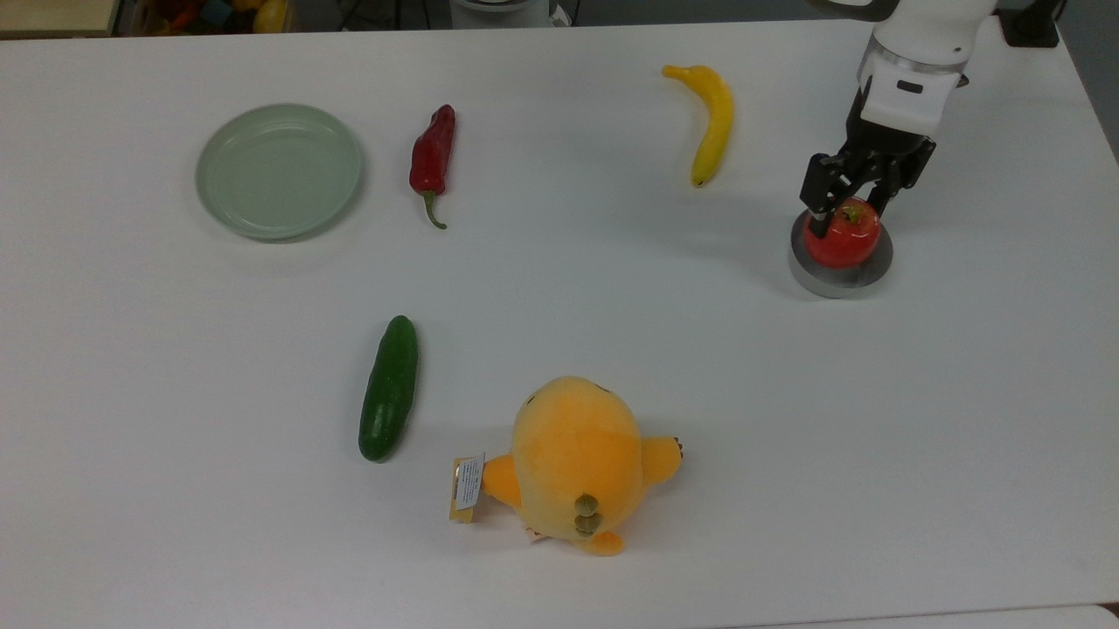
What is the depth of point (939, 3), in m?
0.640
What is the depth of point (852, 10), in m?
0.678
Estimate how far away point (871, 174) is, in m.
0.791
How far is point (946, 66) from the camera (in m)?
0.680
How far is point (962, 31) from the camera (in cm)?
65.9
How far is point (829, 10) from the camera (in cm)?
70.0
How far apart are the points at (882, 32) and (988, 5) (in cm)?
8.3
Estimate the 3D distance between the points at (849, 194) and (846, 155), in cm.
4.3
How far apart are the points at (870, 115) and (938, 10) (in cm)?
9.5
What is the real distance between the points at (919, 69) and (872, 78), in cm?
3.8
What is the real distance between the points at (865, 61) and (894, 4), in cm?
6.1
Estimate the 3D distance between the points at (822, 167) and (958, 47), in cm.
15.7
